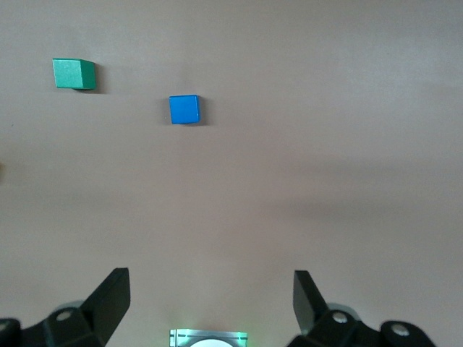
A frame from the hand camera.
As a diptych made by cutting this image in two, which panel omits the green cube located at <74, 74>, right or left?
=> right
Turning the image 90 degrees counterclockwise, in which half would the green cube located at <74, 74> land, bottom or top?
=> bottom
